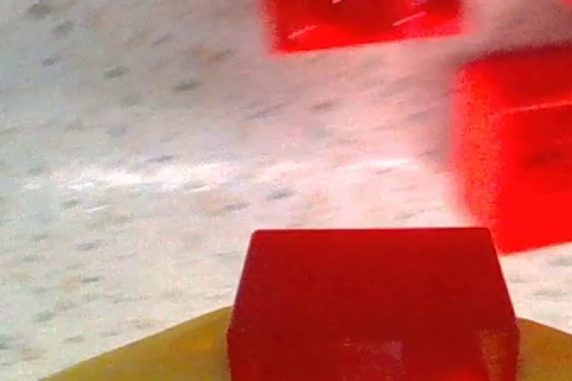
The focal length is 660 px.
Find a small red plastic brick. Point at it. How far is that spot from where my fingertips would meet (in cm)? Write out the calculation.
Where the fingertips would meet: pixel (375, 351), depth ≈ 9.3 cm
Small red plastic brick: pixel (375, 339), depth ≈ 7.5 cm
Forward = object depth - fingertip depth = 7.5 - 9.3 = -1.8 cm
Right of the fingertips ≈ 0.0 cm
Down from the fingertips ≈ -0.8 cm
Straight-line distance = √(forward² + right² + down²) = √((-1.8)² + 0.0² + (-0.8)²) = 2.0 cm
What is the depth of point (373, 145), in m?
0.132
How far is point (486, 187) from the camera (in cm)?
11.7
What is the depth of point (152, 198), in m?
0.125
